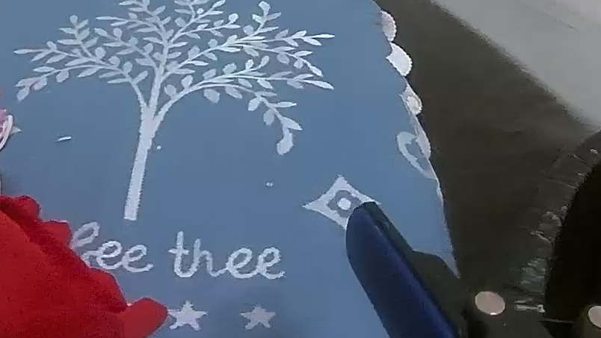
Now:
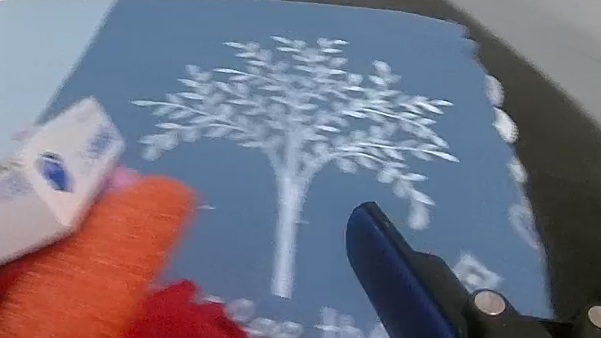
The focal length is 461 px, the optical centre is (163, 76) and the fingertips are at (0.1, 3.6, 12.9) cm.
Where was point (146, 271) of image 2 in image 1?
out of view
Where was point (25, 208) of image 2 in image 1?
out of view
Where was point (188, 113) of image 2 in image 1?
[63, 57]
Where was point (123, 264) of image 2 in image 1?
out of view
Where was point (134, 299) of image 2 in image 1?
out of view
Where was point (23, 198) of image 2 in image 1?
out of view
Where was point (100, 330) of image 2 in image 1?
out of view
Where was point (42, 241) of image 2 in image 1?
out of view
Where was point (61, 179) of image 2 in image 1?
out of view
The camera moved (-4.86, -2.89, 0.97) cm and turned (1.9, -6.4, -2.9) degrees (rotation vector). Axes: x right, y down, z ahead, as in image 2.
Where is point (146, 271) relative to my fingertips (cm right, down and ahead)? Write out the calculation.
Match in image 1: out of view, so can't triangulate
Depth ≈ 12.7 cm
Right of the camera ≈ -0.5 cm
Down from the camera ≈ 5.7 cm
From the fingertips = (right, down, depth) - fingertips = (-0.5, 5.7, 12.7) - (0.1, 3.6, 12.9) = (-0.6, 2.1, -0.2) cm
Would the fingertips close on that exact spot? no
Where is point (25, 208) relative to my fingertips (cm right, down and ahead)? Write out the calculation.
Match in image 1: out of view, so can't triangulate
Depth ≈ 14.2 cm
Right of the camera ≈ -4.5 cm
Down from the camera ≈ 4.3 cm
From the fingertips = (right, down, depth) - fingertips = (-4.5, 4.3, 14.2) - (0.1, 3.6, 12.9) = (-4.6, 0.7, 1.3) cm
Would the fingertips close on that exact spot? maybe
